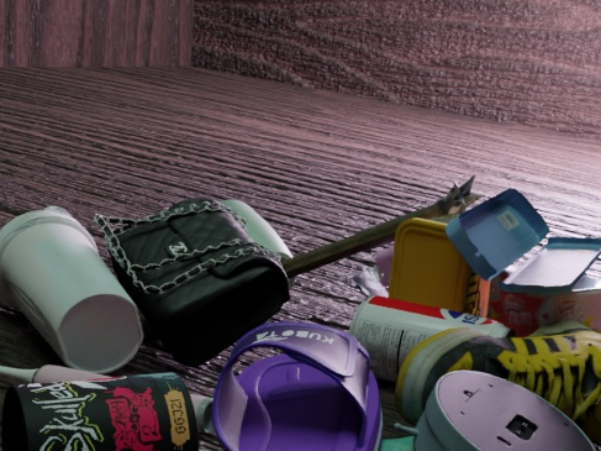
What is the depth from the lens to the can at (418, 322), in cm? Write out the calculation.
Opposite edges: (376, 375), (500, 323)
Actual size across the view ≈ 11.5 cm
Size in the image = √((500 − 376)² + (375 − 323)²) = 134 px
Focal length ≈ 1130 px
Distance = focal length × actual size / size in the image = 1130 × 11.5 / 134 = 97.0 cm
